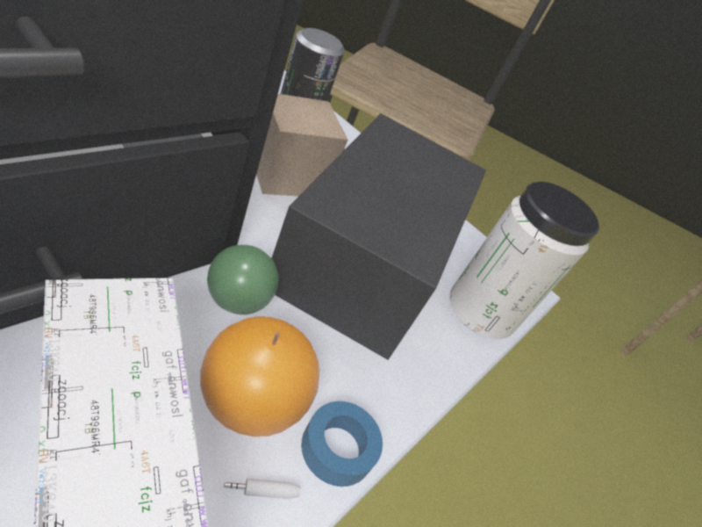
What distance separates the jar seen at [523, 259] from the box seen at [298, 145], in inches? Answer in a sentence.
Taking depth into account, the jar seen at [523, 259] and the box seen at [298, 145] are 9.5 inches apart.

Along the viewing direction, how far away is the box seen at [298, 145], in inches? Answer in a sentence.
Seen from the camera, the box seen at [298, 145] lies at a depth of 20.6 inches.

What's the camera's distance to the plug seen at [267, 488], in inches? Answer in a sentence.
The camera depth at the plug seen at [267, 488] is 13.3 inches.

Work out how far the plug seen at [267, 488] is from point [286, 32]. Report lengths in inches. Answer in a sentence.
Point [286, 32] lies at a distance from the plug seen at [267, 488] of about 11.5 inches.

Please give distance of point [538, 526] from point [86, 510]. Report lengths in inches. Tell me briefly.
Straight-line distance, point [538, 526] to point [86, 510]: 48.0 inches.

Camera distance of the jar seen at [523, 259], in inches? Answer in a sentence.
The z-distance from the camera to the jar seen at [523, 259] is 17.7 inches.

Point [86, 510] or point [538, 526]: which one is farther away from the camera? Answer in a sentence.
Measured from the camera, the farther of point [86, 510] and point [538, 526] is point [538, 526].

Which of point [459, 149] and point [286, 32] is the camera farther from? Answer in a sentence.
Seen from the camera, of point [459, 149] and point [286, 32] the further one is point [459, 149].

